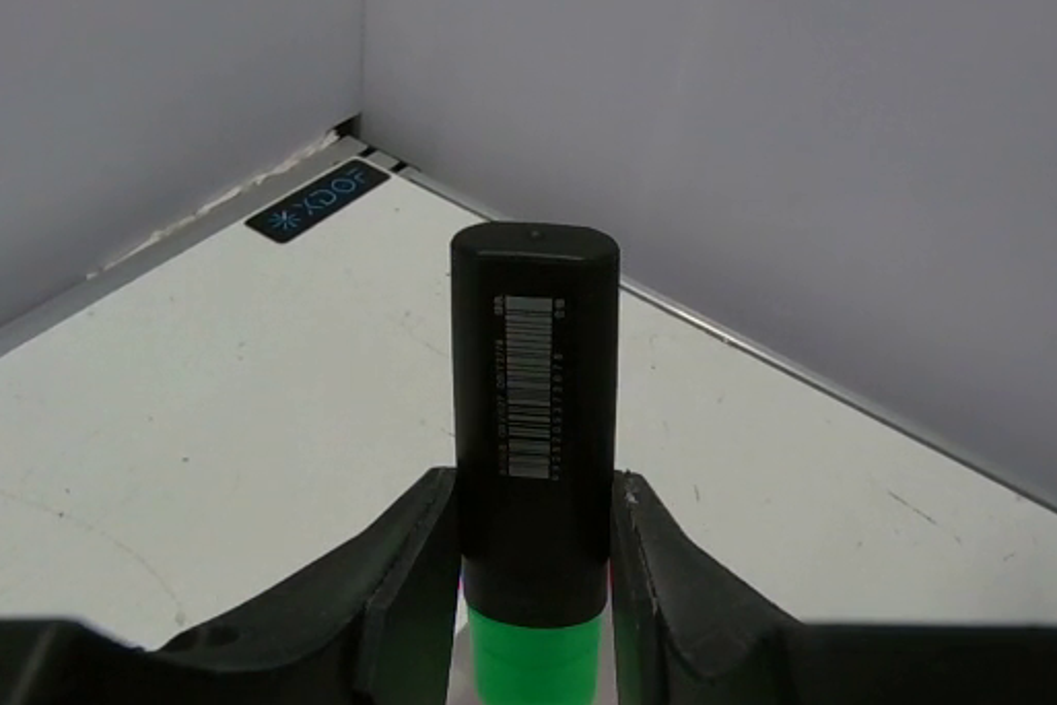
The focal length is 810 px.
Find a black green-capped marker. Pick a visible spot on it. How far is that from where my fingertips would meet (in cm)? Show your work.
Where the fingertips would meet: at (536, 490), depth ≈ 14.9 cm
Black green-capped marker: at (532, 283), depth ≈ 10.9 cm
Ahead = object depth − fingertip depth = 10.9 − 14.9 = -4.0 cm
Right of the fingertips ≈ 0.1 cm
Down from the fingertips ≈ -3.2 cm
Straight-line distance = √(ahead² + right² + down²) = √((-4.0)² + 0.1² + (-3.2)²) = 5.1 cm
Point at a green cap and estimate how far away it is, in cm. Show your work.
Position in the image: (532, 670)
Edge pixels: (475, 662), (596, 669)
Span in the image = √((596 − 475)² + (669 − 662)²) = 121 px
True span ≈ 2.3 cm
Depth = focal length × true span / span in the image = 810 × 2.3 / 121 = 15.4 cm
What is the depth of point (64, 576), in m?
0.338
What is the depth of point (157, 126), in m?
0.476
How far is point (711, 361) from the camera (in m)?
0.504
